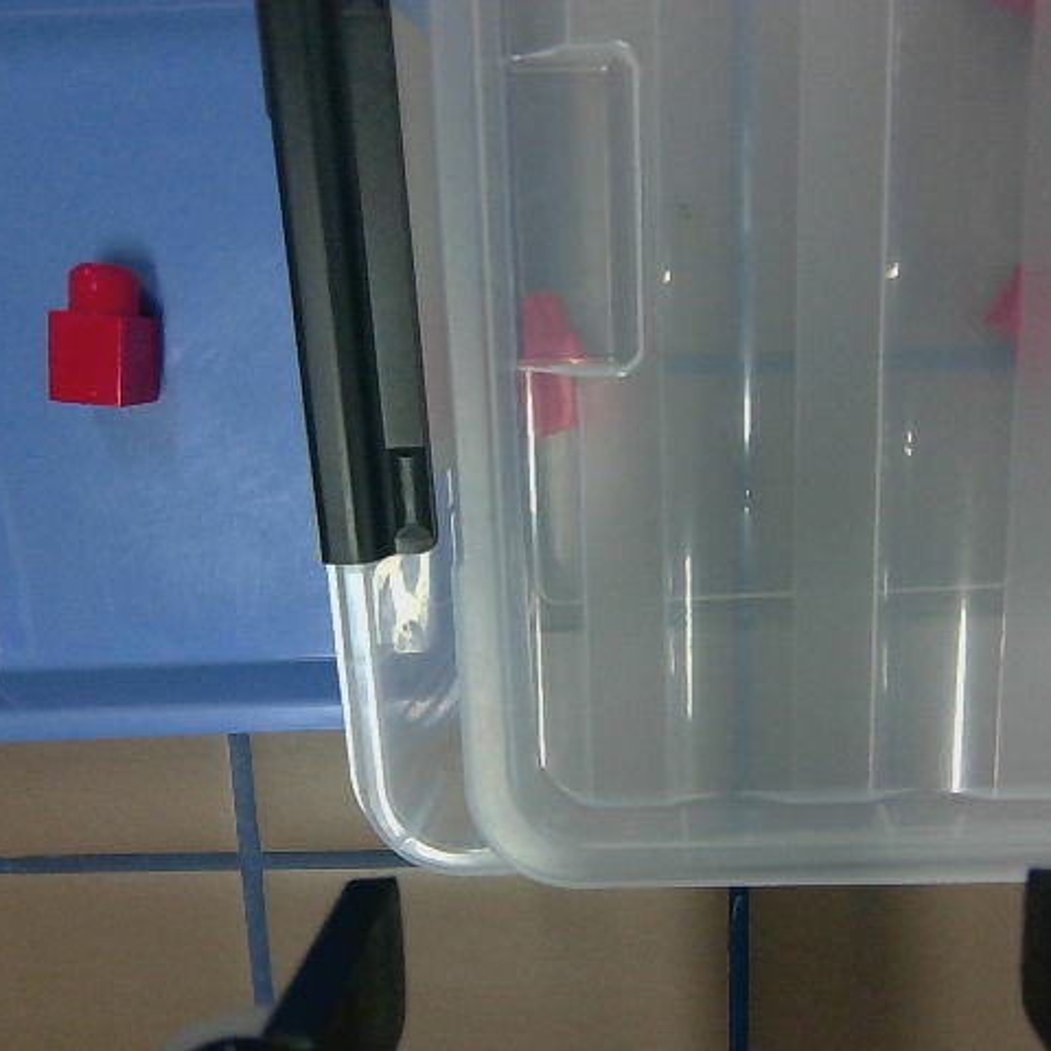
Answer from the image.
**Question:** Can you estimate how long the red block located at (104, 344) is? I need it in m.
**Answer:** 0.06m

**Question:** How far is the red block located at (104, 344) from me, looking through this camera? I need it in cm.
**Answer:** 41cm

